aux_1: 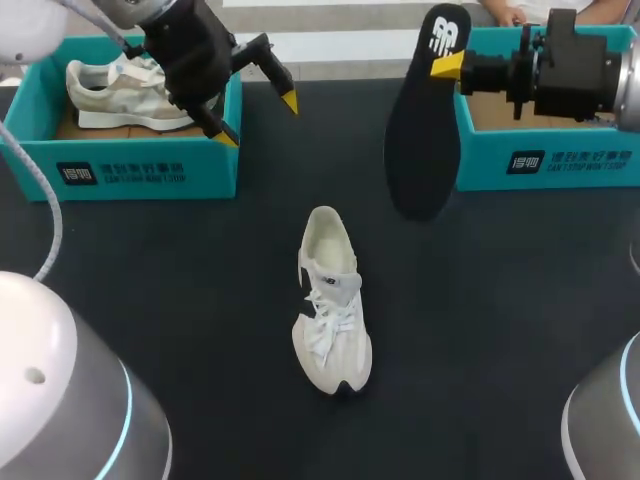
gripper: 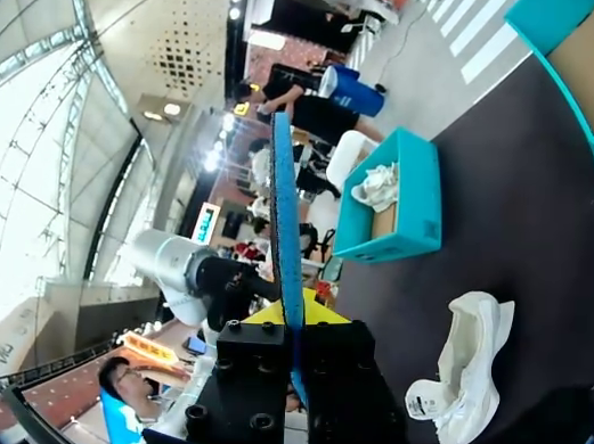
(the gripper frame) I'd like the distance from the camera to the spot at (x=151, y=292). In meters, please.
6.37

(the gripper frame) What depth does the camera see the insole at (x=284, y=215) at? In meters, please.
0.09

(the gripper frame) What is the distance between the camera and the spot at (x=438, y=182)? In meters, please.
0.53

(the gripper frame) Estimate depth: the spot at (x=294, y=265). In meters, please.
0.09

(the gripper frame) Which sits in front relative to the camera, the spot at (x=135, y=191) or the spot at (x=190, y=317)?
spot at (x=190, y=317)

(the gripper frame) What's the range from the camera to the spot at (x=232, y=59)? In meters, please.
5.26

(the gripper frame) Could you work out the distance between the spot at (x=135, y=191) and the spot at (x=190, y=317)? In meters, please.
6.70

